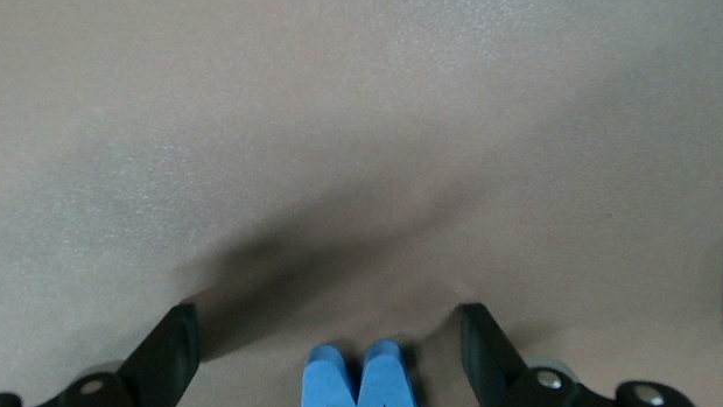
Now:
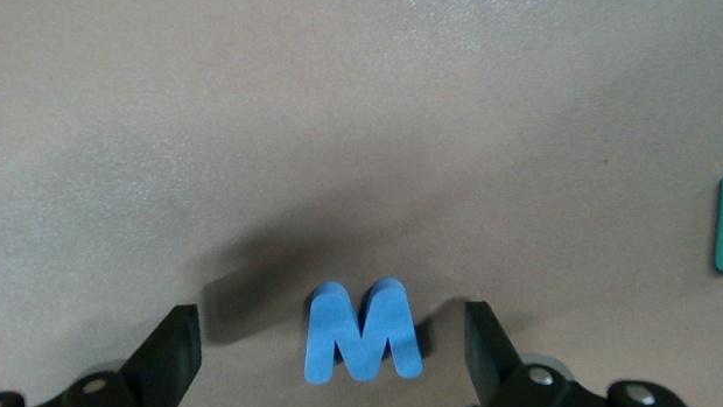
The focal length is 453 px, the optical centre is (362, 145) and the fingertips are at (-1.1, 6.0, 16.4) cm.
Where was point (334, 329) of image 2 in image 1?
[328, 398]
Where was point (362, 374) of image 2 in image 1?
out of view
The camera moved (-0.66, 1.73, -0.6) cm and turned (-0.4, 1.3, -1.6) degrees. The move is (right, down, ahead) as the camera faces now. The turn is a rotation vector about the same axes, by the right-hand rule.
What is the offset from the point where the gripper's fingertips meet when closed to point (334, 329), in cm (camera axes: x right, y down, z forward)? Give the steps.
In image 1: (328, 398)
Lens distortion: small
With the camera's turn undone = (328, 398) rotated by (0.4, -1.3, 1.6) degrees = (311, 393)
Disparity in y = 393 − 329 = 64 px
Pixels from centre = 393 − 145 = 248 px
Depth = (focal length × move down − pixels from centre × move ahead) ÷ disparity = (453 × 1.73 − 248 × (-0.6)) ÷ 64 = (783.69 − (-148.8)) ÷ 64 = 932.49 ÷ 64 = 14.6 cm
Right of the camera = (x − centre x) × depth ÷ focal length = (334 − 362) × 14.6 ÷ 453 = -0.9 cm
Down from the camera = (y − centre y) × depth ÷ focal length = (329 − 145) × 14.6 ÷ 453 = 5.9 cm
Offset = (right, down, depth) − fingertips = (-0.9, 5.9, 14.6) − (-1.1, 6.0, 16.4) = (0.2, -0.1, -1.8) cm
Between the fingers? yes
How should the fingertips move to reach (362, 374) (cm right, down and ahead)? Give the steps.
In image 1: out of view, so can't triangulate
Depth ≈ 14.4 cm
Right of the camera = (x − centre x) × depth ÷ focal length = (362 − 362) × 14.4 ÷ 453 = 0.0 cm
Down from the camera = (y − centre y) × depth ÷ focal length = (374 − 145) × 14.4 ÷ 453 = 7.3 cm
Offset = (right, down, depth) − fingertips = (0.0, 7.3, 14.4) − (-1.1, 6.0, 16.4) = (1.1, 1.3, -2.0) cm
Between the fingers? maybe
